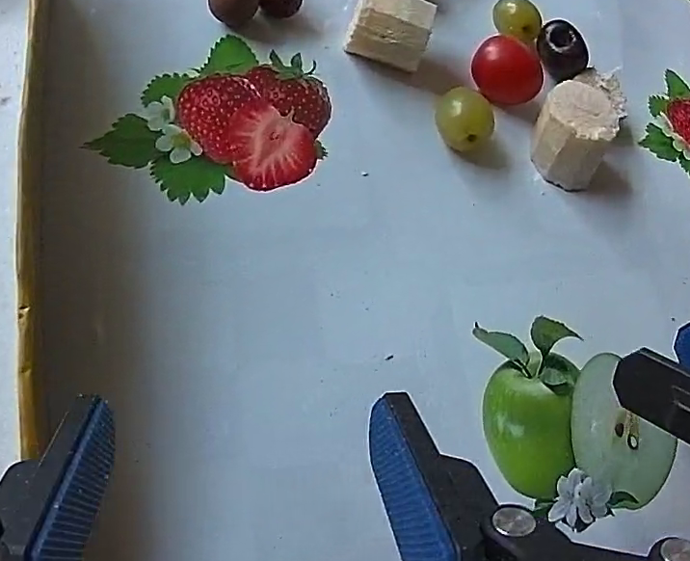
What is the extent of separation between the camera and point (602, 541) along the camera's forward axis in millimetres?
185

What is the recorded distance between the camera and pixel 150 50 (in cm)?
21.7

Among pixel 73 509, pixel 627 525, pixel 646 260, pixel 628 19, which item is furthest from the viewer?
pixel 628 19

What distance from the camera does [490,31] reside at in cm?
27.1

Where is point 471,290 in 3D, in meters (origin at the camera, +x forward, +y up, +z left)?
(0.213, -0.004, -0.046)

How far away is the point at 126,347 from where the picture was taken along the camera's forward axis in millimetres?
175

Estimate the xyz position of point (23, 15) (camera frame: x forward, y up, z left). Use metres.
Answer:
(0.202, 0.111, 0.130)

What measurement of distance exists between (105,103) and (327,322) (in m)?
0.116

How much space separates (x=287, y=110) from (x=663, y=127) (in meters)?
0.202

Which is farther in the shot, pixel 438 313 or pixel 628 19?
pixel 628 19

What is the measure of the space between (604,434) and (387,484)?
13.0 centimetres

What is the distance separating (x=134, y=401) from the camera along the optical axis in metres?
0.170

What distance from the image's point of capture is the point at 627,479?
0.644 feet

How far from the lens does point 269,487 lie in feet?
0.560

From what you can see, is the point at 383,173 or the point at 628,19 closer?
the point at 383,173

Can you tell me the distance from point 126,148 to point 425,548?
17.2 cm

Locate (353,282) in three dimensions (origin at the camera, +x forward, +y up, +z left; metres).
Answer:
(0.203, -0.001, -0.003)

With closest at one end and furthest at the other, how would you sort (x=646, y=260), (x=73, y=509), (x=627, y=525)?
1. (x=73, y=509)
2. (x=627, y=525)
3. (x=646, y=260)

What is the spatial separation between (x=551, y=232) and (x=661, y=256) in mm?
62

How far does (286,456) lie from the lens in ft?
0.576

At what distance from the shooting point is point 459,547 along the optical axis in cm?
7.7

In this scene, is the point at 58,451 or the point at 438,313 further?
the point at 438,313

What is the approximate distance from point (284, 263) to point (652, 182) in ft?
0.608
